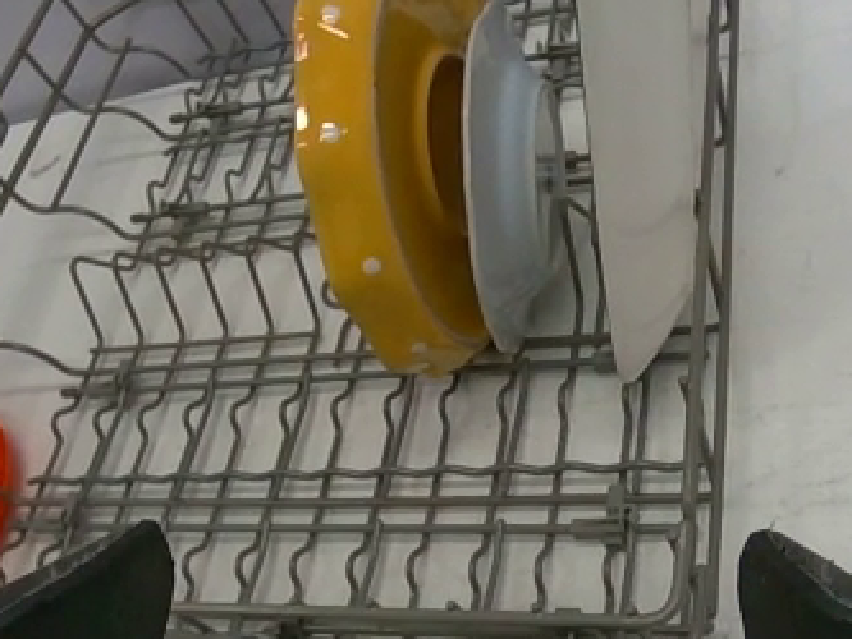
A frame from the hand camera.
Are the fingertips left or right of the yellow plate at pixel (x=387, y=6) from this viewpoint?
Answer: right
To get to the dish rack at pixel (x=502, y=520), what vertical direction in the photo does the yellow plate at pixel (x=387, y=6) need to move in?
Answer: down
